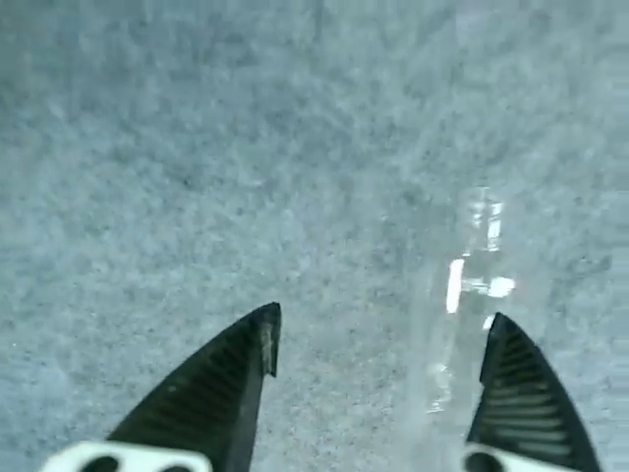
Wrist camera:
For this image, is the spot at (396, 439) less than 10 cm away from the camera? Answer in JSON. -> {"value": false}
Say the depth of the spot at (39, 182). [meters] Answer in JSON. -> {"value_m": 0.162}
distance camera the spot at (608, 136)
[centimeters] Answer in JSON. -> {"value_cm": 14.9}
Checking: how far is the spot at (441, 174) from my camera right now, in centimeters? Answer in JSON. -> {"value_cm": 15.7}
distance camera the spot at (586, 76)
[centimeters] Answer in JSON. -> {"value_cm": 14.3}
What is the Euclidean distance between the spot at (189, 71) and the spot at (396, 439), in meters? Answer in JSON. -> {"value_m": 0.180}
